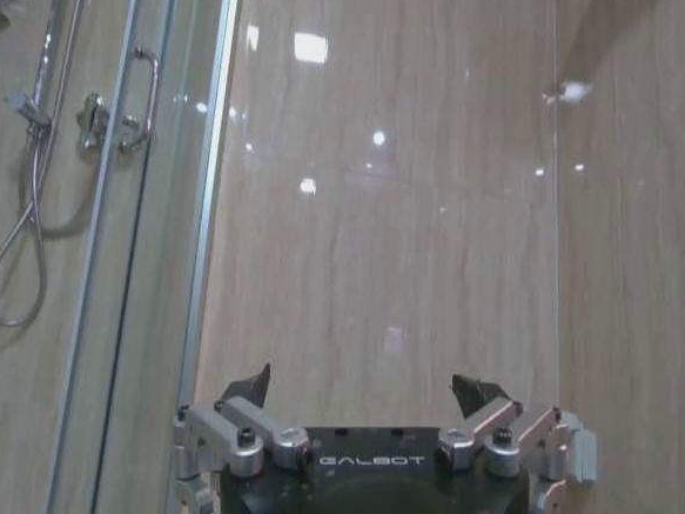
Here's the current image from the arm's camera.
the spot at pixel [276, 98] camera depth (cm): 113.7
the spot at pixel [254, 241] distance to camera (cm): 108.3
camera-to-spot at pixel [307, 306] distance (cm): 107.0
